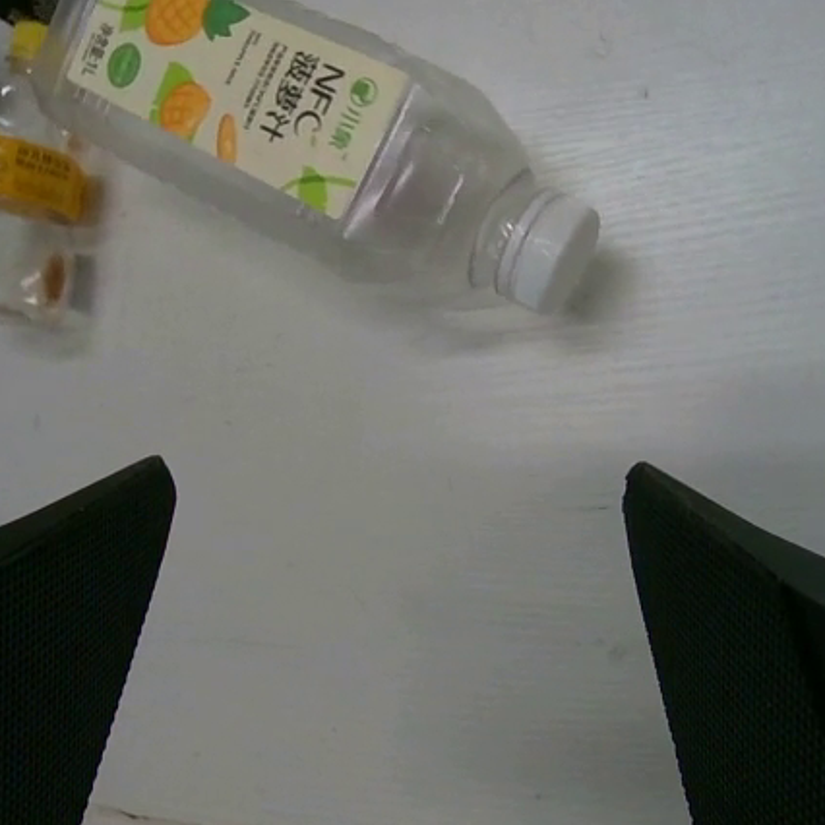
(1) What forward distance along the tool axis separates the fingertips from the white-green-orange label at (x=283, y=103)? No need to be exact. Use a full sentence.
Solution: Projected onto the approach axis, the distance from the fingertips to the white-green-orange label at (x=283, y=103) comes to 15 centimetres.
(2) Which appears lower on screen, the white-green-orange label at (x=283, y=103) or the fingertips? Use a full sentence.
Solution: In the image, the fingertips appear lower than the white-green-orange label at (x=283, y=103).
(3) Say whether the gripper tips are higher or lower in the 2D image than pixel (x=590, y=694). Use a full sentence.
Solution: In the 2D image, the gripper tips appear higher than pixel (x=590, y=694).
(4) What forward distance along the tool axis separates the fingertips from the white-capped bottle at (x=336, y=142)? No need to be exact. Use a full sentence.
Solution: Projected onto the approach axis, the distance from the fingertips to the white-capped bottle at (x=336, y=142) comes to 13 centimetres.
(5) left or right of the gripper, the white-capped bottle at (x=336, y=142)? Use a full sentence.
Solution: From the hand's current position, the white-capped bottle at (x=336, y=142) is to the left.
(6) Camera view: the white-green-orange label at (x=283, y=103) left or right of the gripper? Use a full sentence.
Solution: From the hand's current position, the white-green-orange label at (x=283, y=103) is to the left.
